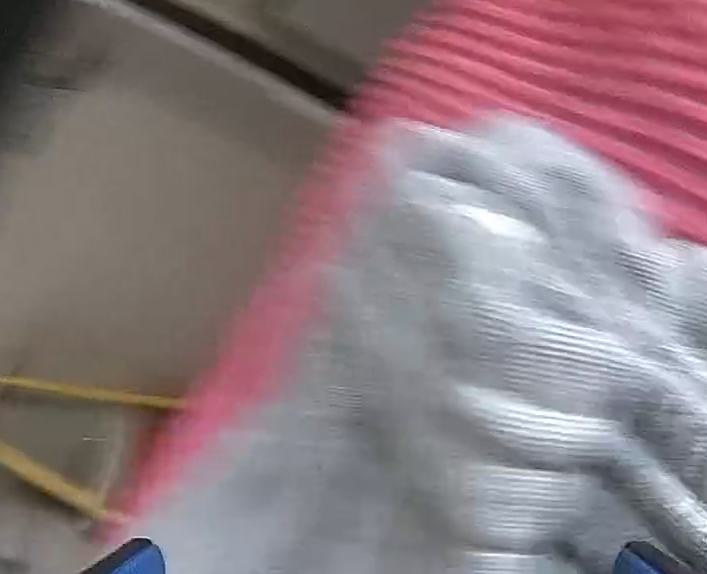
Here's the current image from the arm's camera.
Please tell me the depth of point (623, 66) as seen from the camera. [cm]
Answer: The distance from the camera to point (623, 66) is 29.6 centimetres.
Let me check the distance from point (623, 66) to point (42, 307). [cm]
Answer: The vector from point (623, 66) to point (42, 307) has a length of 205.2 centimetres.
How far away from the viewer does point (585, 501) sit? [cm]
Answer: Point (585, 501) is at a depth of 16.6 centimetres.
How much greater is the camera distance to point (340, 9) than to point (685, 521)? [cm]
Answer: The extra depth of point (340, 9) over point (685, 521) is 121.2 centimetres.
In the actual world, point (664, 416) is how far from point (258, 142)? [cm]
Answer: Measured point to point, point (664, 416) and point (258, 142) are 182.0 centimetres apart.
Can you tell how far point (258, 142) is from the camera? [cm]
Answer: The depth at point (258, 142) is 190.5 centimetres.
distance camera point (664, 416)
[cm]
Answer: The camera's distance to point (664, 416) comes out to 15.8 centimetres.
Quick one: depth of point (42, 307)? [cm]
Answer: In this image, the depth of point (42, 307) is roughly 207.1 centimetres.
